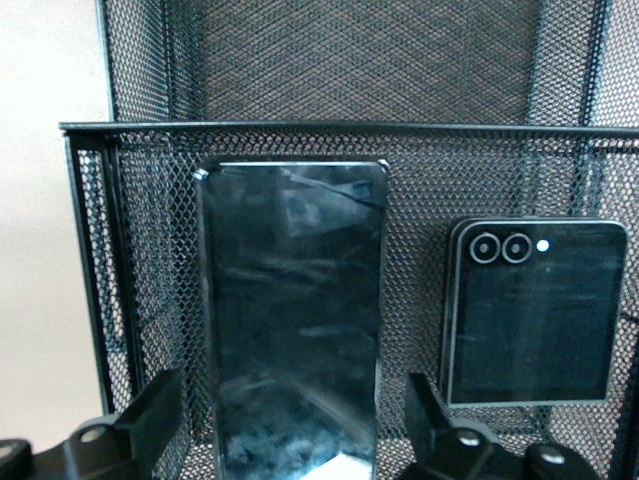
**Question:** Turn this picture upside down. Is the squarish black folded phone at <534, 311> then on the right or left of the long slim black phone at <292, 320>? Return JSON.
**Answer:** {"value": "left"}

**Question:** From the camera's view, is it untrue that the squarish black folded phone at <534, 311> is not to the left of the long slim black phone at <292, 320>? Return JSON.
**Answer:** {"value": "no"}

